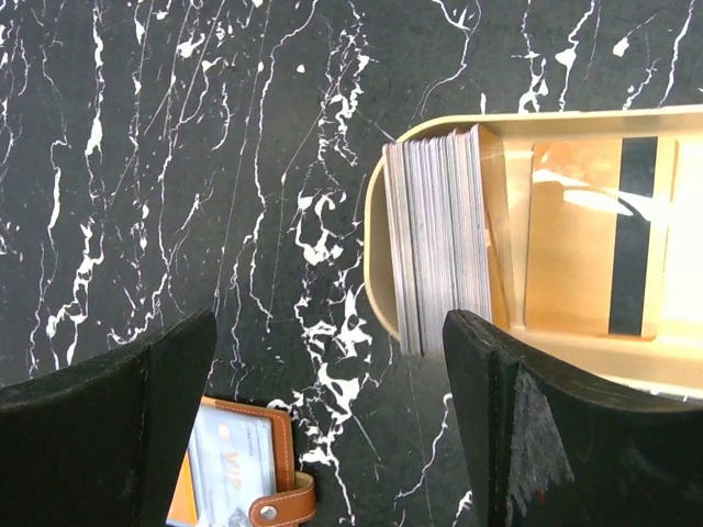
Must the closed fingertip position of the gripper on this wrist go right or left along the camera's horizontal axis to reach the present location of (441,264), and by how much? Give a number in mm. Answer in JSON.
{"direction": "right", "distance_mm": 42}

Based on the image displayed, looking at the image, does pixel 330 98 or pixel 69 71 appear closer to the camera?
pixel 330 98

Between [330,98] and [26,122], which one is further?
[26,122]

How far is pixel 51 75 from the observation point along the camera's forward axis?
0.313 meters

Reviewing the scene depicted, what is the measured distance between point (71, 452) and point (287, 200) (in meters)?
0.198

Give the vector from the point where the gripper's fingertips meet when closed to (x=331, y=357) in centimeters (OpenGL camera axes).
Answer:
(-0.4, -3.6, -10.8)

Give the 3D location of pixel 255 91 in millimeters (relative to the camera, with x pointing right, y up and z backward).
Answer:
(-57, 103, -252)

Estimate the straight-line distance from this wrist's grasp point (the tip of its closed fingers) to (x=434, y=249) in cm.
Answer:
4.8

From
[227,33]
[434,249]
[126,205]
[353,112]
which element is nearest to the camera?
[434,249]

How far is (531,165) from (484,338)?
0.394 feet

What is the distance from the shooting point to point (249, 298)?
27.3 cm

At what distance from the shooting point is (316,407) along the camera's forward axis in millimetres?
265

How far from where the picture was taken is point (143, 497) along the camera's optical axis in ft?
0.306

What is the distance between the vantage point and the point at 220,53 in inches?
10.14

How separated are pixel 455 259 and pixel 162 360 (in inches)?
4.18

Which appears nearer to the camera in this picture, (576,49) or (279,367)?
(576,49)

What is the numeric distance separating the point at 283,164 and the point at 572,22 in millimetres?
158

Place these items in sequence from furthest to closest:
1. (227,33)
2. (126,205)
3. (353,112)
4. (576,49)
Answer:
(126,205)
(227,33)
(353,112)
(576,49)

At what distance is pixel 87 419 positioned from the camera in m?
0.073

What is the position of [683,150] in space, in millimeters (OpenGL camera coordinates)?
(136, 48, -175)

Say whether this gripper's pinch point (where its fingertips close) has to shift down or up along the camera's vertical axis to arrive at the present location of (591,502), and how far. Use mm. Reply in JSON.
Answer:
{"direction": "down", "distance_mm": 20}

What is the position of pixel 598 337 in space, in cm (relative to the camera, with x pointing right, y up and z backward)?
(11.2, -3.2, -19.5)

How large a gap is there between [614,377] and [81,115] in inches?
14.25

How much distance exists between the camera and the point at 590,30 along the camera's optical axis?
186 mm

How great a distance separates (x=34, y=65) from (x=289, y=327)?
27.8 cm

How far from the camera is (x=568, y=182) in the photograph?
19.3 cm

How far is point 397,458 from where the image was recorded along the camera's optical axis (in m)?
0.250
